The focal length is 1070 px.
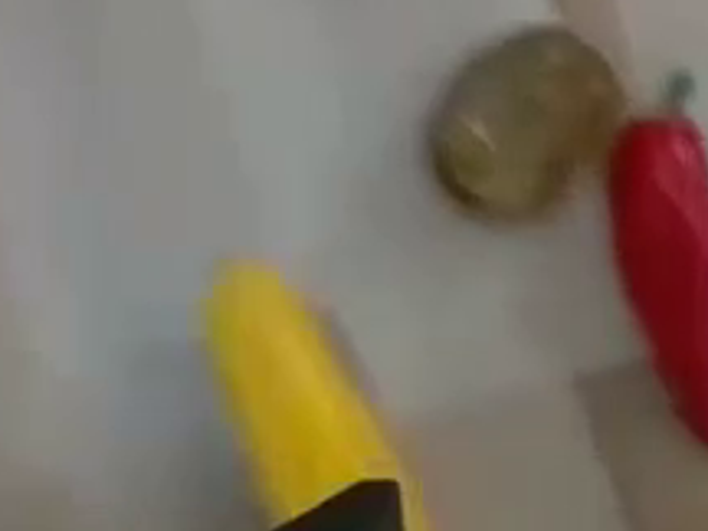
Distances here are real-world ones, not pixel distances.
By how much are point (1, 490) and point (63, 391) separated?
0.016 m

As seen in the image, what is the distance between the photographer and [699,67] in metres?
0.172

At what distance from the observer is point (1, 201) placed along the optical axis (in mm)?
172

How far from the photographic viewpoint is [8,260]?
17.0 cm

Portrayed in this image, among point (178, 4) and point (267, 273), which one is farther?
point (178, 4)

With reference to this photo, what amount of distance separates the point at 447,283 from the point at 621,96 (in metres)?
0.040

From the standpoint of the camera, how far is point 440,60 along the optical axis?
17.4cm

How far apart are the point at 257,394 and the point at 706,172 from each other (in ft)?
0.239

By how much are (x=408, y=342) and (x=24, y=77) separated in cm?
6.8

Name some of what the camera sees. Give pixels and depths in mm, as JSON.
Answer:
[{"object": "yellow pepper", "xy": [322, 460], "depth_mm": 149}, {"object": "red chili", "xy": [676, 267], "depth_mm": 153}]

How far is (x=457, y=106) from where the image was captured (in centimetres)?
16.2

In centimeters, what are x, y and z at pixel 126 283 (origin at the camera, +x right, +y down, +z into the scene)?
(-3.2, 0.3, 16.9)

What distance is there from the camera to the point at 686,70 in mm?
172

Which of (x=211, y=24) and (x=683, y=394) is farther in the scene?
(x=211, y=24)

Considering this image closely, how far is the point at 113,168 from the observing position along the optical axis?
0.565 feet

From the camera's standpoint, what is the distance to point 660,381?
0.163m

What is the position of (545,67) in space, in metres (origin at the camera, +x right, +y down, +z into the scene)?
(0.029, -0.030, 0.162)
